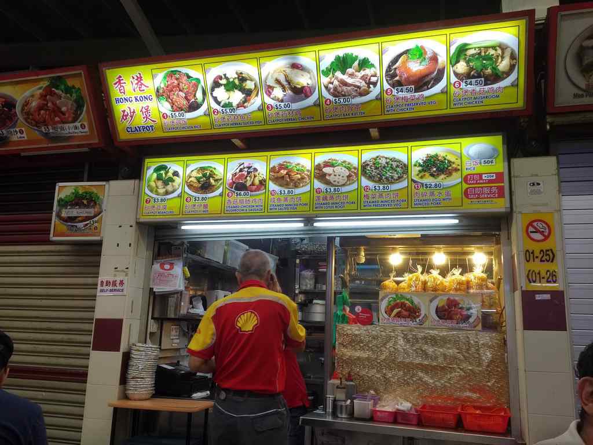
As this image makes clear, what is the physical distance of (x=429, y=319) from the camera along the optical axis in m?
4.57

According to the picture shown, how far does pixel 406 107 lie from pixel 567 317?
7.22 ft

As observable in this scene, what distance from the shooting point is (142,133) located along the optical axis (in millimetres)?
5129

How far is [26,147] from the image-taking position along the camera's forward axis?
550 centimetres

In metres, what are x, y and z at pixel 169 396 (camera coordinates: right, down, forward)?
(-1.31, 1.80, 4.96)

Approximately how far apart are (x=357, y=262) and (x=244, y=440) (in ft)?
7.72

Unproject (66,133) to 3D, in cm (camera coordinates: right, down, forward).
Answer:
(-258, -99, 537)

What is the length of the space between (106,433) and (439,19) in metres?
6.76

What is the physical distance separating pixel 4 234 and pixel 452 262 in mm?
5379

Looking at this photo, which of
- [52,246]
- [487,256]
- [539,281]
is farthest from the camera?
[52,246]

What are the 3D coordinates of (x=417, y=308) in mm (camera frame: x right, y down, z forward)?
(1164, 829, 4625)

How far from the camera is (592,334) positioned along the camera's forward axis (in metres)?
4.06

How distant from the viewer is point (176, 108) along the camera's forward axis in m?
4.93

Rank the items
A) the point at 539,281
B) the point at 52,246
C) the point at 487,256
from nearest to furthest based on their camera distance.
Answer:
the point at 539,281 → the point at 487,256 → the point at 52,246

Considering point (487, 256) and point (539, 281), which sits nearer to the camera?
point (539, 281)

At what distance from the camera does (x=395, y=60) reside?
14.1 feet

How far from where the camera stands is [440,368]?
4.39 meters

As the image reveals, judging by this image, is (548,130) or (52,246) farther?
(52,246)

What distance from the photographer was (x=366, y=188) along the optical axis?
4.47m

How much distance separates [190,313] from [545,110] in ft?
14.0

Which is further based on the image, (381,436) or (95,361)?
(95,361)

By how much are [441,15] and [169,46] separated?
413 cm

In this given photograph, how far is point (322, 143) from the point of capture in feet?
16.4
